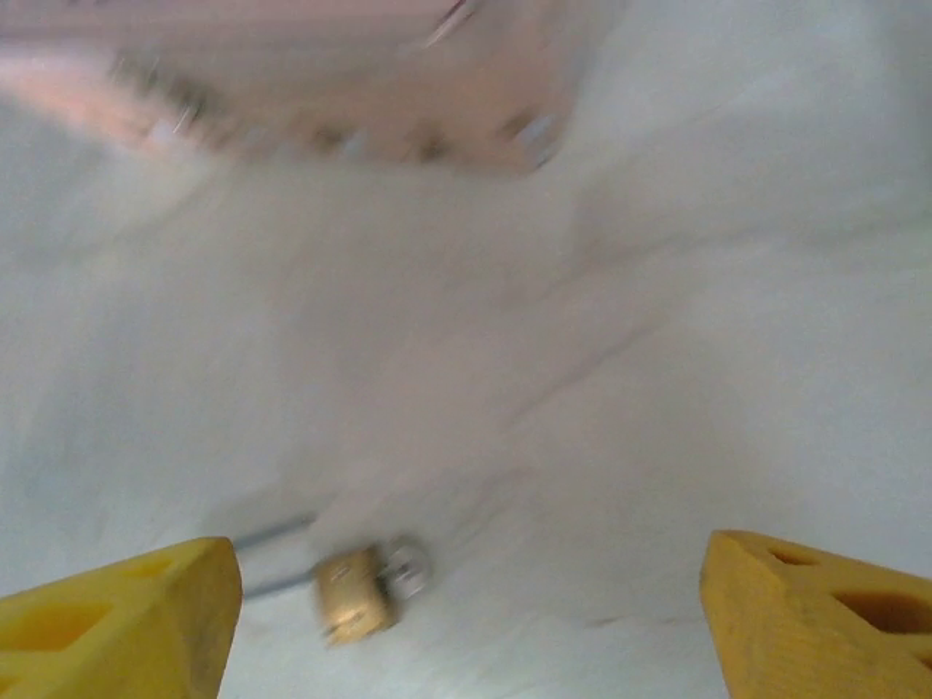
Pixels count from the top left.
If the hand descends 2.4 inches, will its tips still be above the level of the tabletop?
yes
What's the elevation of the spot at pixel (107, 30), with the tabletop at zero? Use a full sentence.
Measured up from the tabletop, the spot at pixel (107, 30) is at 3.4 inches.
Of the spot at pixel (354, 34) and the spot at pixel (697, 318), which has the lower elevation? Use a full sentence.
Of the spot at pixel (354, 34) and the spot at pixel (697, 318), the spot at pixel (697, 318) is lower.
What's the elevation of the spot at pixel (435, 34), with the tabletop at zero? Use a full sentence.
Relative to the tabletop, the height of the spot at pixel (435, 34) is 3.4 inches.
